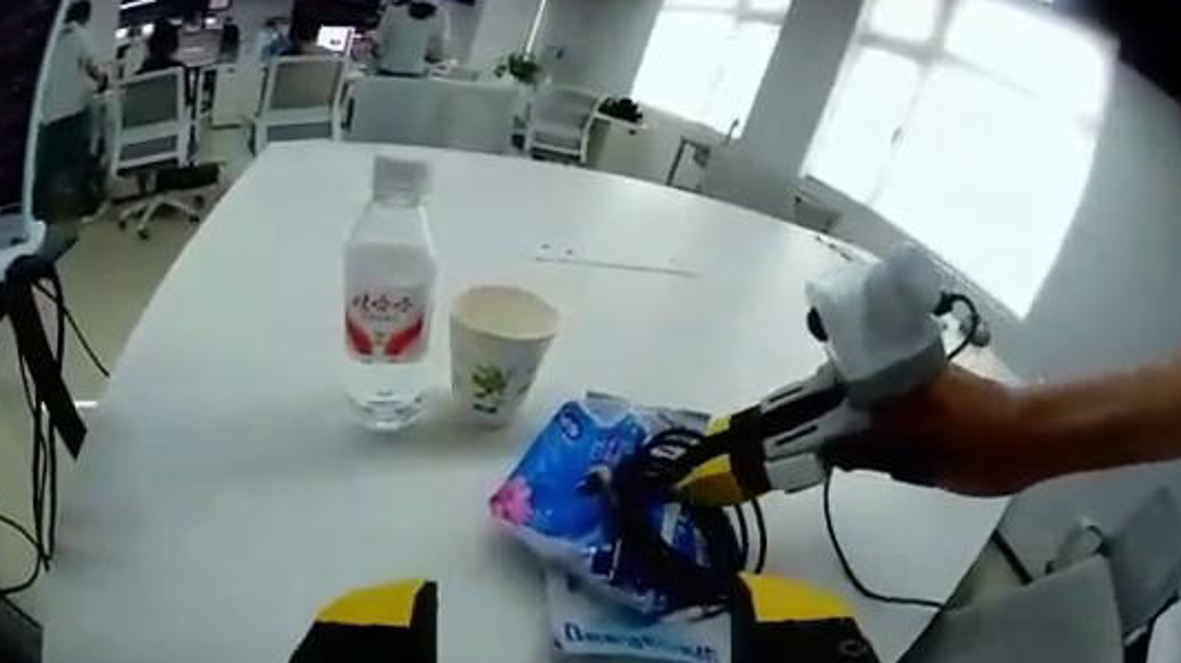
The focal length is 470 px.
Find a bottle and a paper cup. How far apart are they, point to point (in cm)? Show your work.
Bottle: at (391, 245), depth ≈ 21.9 cm
Paper cup: at (490, 349), depth ≈ 27.9 cm
Gap across the image ≈ 6.6 cm
Depth gap = 27.9 - 21.9 = 6.0 cm
Distance = √(gap across the image² + depth gap²) = √(6.6² + 6.0²) = 8.9 cm
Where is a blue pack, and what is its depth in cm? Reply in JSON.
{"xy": [543, 504], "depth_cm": 25.2}
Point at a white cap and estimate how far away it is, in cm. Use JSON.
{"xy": [397, 174], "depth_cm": 20.3}
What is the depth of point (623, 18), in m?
4.09
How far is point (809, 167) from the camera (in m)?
2.66
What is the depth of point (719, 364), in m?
0.50
